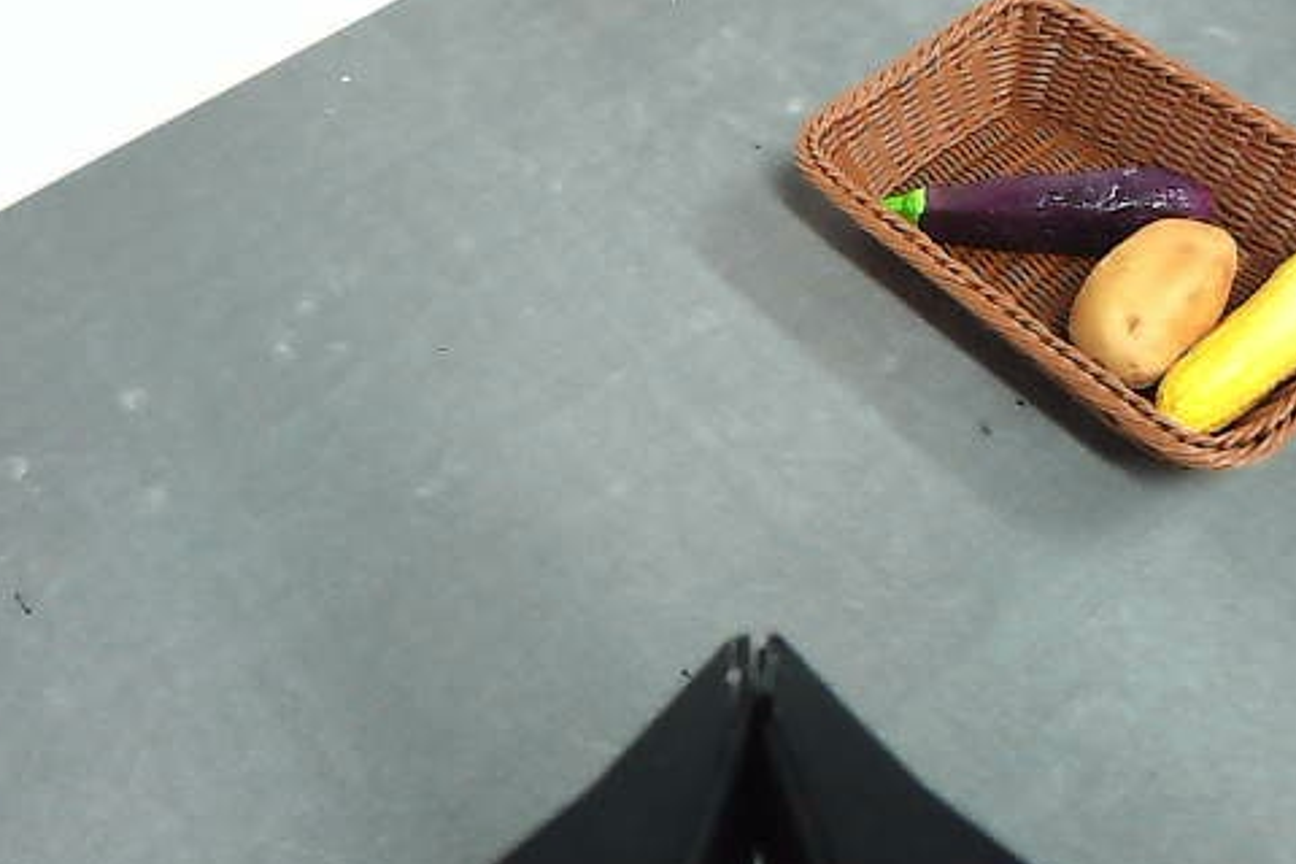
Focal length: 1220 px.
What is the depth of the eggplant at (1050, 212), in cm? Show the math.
True size ~ 4.0 cm
Edge pixels: (1048, 175), (1053, 253)
Size in the image = sqrt((1053 - 1048)**2 + (253 - 175)**2) = 78 px
Depth = focal length * true size / size in the image = 1220 * 4.0 / 78 = 62.6 cm
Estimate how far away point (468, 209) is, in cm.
72.9
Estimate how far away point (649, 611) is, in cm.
56.7
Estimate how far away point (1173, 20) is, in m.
0.770
